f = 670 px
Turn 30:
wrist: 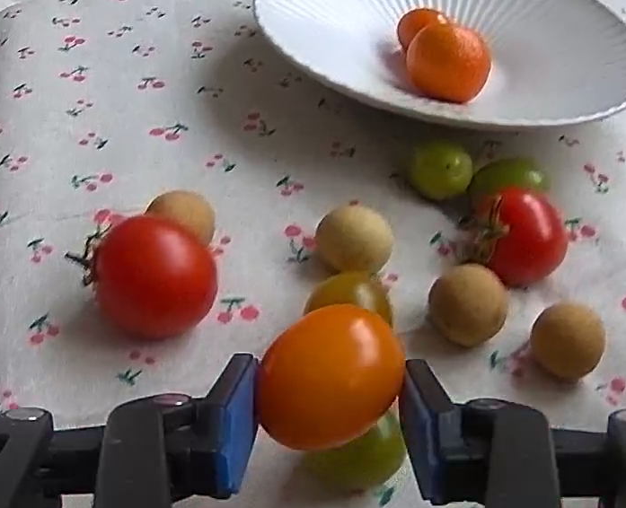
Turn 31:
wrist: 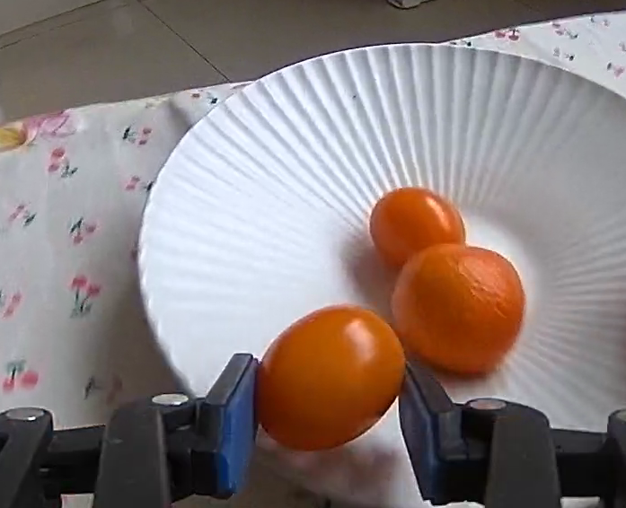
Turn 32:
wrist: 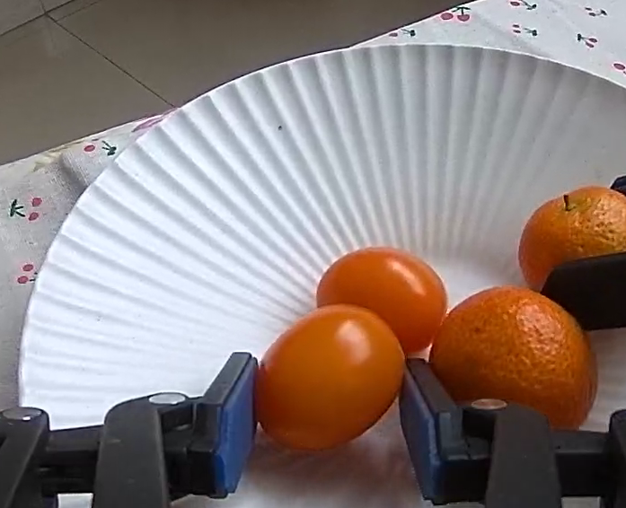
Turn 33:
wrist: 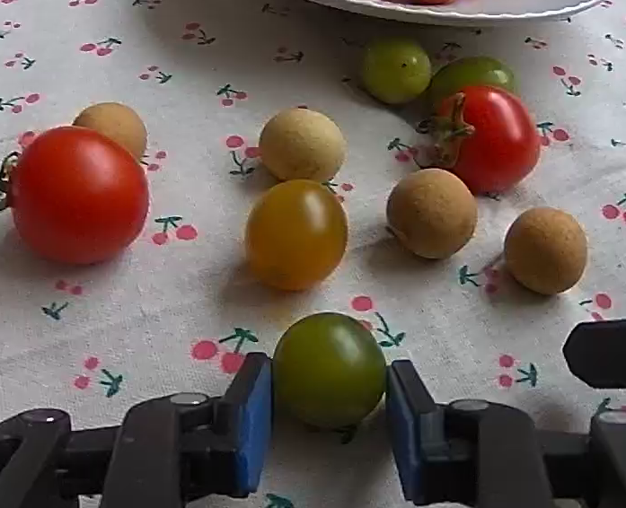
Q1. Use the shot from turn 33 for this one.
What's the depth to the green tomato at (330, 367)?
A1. 14.5 centimeters.

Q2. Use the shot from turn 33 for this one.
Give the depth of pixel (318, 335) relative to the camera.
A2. Its depth is about 14.8 centimeters.

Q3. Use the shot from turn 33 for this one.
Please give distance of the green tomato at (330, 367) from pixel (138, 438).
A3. Roughly 6.1 centimeters.

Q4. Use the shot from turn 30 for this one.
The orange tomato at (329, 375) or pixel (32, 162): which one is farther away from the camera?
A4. Pixel (32, 162), I'd say.

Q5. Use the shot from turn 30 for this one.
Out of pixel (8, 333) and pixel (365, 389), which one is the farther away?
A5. Pixel (8, 333), by depth.

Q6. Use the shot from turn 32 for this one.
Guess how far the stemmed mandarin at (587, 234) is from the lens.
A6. Approximately 15.9 centimeters.

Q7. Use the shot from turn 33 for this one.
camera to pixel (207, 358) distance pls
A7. That's 17.4 centimeters.

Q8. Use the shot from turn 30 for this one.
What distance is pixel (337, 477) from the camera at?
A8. Somewhere near 17.6 centimeters.

